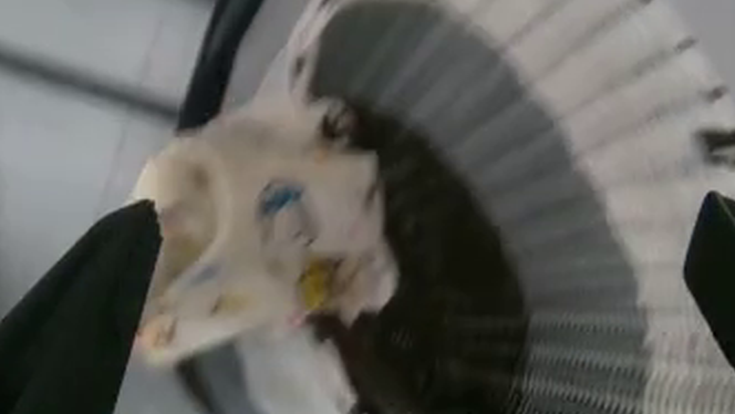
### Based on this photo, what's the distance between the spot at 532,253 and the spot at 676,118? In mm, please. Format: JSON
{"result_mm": 225}

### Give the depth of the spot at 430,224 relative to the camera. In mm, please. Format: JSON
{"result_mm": 712}

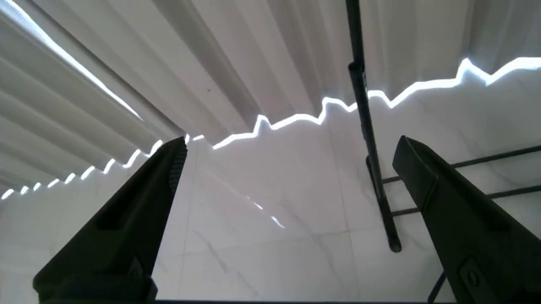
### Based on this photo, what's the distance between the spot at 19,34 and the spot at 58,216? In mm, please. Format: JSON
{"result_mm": 1156}

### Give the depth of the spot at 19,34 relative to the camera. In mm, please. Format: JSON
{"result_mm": 1061}

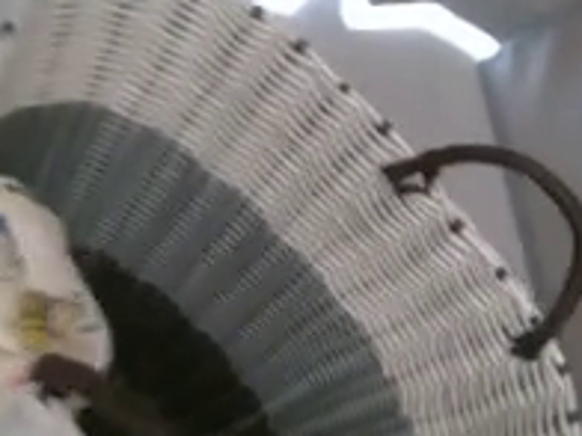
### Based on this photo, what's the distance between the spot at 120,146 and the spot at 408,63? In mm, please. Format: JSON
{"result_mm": 759}

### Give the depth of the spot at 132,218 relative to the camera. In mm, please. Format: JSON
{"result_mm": 760}

